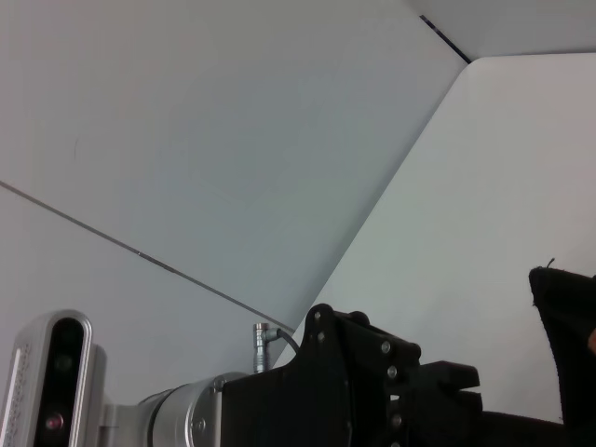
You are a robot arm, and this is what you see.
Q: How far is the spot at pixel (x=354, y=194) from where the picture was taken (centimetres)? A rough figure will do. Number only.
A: 69
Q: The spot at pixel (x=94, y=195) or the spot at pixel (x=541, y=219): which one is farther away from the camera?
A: spot at pixel (x=94, y=195)
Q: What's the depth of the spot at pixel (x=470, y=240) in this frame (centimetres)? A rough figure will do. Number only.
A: 53
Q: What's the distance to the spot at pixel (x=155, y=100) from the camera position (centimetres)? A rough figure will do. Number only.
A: 58
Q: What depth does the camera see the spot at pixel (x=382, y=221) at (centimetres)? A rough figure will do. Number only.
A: 66
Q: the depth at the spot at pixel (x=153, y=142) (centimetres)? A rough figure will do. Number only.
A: 59
